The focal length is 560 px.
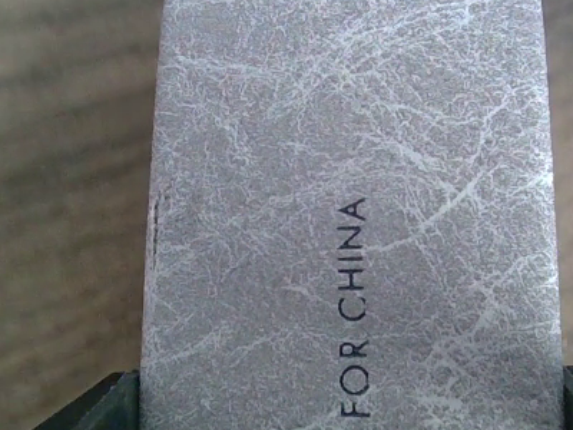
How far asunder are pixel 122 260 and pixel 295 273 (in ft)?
0.175

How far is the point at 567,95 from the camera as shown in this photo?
0.181 meters

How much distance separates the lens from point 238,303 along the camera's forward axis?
0.086 m

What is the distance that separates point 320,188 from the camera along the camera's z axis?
3.41 inches

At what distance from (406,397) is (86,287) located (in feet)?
0.238

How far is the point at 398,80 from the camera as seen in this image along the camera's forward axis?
0.087m

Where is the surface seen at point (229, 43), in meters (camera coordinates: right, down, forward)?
(-0.009, -0.028, 0.093)

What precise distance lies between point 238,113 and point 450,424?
57 mm

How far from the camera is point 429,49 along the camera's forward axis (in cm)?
8.7

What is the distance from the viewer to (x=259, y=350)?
0.084 meters

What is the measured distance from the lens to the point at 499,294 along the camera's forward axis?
0.262 ft

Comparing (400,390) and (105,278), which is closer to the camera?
(400,390)

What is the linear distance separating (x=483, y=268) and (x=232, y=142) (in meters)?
0.043

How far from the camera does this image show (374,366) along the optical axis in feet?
0.266

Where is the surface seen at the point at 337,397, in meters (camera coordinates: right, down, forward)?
(0.007, 0.026, 0.081)

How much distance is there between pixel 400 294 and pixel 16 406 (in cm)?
8.2

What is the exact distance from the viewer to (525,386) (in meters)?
0.078

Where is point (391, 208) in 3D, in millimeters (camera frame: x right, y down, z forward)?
(16, -1, 84)

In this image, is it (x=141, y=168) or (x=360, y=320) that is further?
(x=141, y=168)

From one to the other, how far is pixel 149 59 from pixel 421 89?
6.7cm
